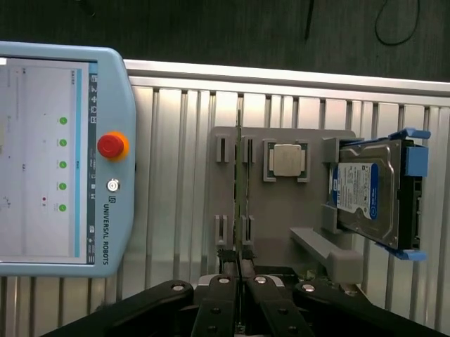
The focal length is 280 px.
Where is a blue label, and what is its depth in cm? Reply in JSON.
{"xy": [374, 170], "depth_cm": 28.3}
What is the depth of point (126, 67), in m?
0.383
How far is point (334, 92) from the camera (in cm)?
40.1
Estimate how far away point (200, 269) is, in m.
0.397
